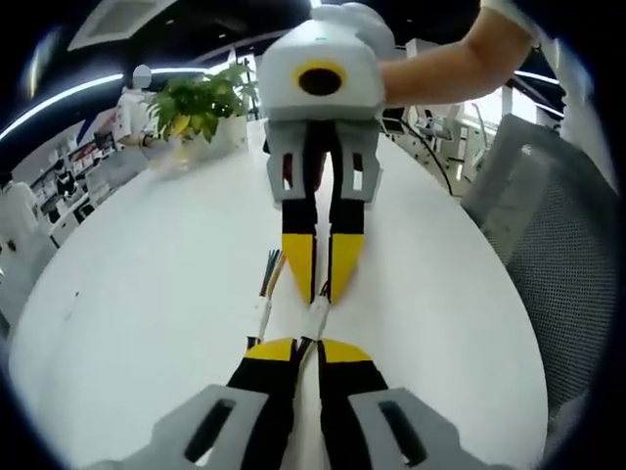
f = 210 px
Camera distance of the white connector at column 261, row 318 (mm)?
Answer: 139 mm
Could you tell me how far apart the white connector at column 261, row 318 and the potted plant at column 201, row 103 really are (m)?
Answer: 0.579 m
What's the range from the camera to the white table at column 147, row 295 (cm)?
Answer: 16.8 cm
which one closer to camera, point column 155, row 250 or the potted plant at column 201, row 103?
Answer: point column 155, row 250
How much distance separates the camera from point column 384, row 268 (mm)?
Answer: 172 mm
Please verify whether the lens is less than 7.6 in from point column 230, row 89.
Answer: no
